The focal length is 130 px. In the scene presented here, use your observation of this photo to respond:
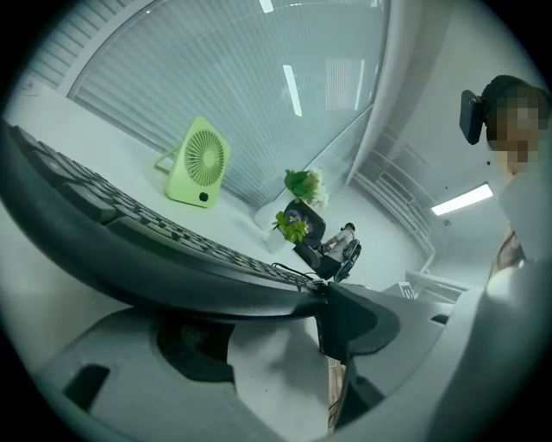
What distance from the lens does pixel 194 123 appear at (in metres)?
0.175

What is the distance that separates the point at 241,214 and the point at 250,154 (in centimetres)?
28.7

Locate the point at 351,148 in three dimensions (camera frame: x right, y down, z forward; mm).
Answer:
(885, -886, 1352)

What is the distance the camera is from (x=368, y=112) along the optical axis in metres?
0.942

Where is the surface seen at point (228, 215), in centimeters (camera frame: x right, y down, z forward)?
(-14.3, -1.8, 36.3)

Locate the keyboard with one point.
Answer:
(129,258)

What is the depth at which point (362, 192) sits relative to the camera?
2.607 meters

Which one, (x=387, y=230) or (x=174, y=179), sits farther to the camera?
(x=387, y=230)

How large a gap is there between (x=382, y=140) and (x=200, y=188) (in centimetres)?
275.4

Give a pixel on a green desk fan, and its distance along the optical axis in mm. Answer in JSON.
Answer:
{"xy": [197, 164], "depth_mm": 214}

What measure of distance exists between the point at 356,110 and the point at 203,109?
1150 millimetres

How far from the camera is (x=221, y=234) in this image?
0.803 ft

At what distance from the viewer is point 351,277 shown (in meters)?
2.511

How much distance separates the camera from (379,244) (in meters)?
2.414

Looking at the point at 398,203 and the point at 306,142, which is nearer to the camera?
the point at 306,142

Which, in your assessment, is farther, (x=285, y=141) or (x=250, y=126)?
(x=285, y=141)

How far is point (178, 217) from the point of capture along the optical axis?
0.173m

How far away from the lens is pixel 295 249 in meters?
0.705

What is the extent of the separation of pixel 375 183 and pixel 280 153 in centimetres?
255.3
